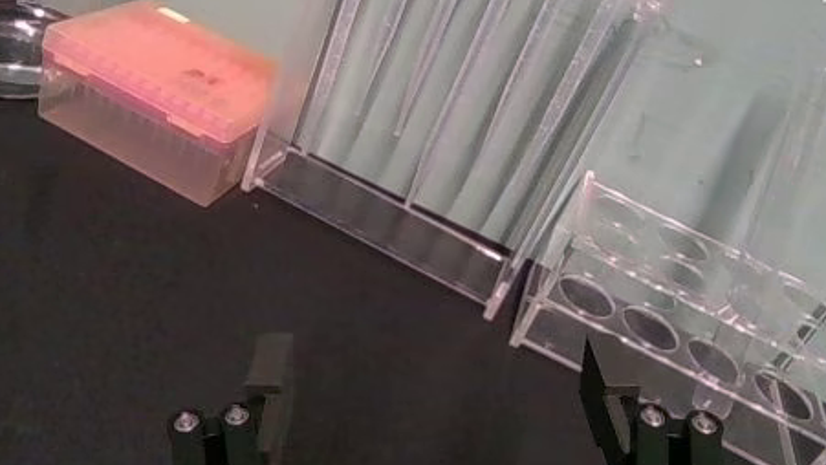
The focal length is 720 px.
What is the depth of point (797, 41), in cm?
35.3
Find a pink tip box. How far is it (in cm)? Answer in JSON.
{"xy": [140, 81], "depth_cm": 36.0}
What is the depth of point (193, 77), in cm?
37.8
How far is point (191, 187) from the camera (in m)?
0.370
